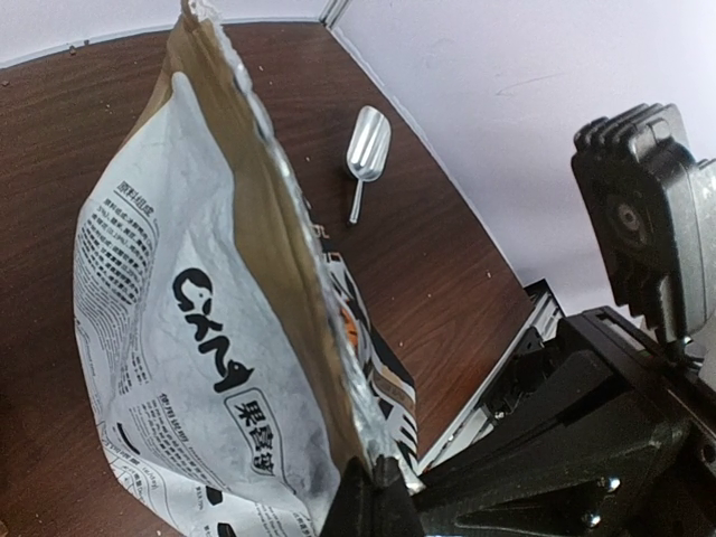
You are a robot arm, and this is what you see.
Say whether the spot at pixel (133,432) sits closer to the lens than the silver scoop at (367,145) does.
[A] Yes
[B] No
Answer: [A] Yes
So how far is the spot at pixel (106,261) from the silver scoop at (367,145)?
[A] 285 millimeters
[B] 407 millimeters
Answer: [B] 407 millimeters
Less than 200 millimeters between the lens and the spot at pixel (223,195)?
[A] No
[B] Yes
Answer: [B] Yes
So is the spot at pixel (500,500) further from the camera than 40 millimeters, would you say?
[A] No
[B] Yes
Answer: [B] Yes
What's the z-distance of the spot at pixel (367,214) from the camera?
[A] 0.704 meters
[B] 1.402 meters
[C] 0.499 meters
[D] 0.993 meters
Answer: [C] 0.499 meters
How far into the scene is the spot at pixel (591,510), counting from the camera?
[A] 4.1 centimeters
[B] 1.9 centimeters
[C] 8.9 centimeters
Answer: [C] 8.9 centimeters
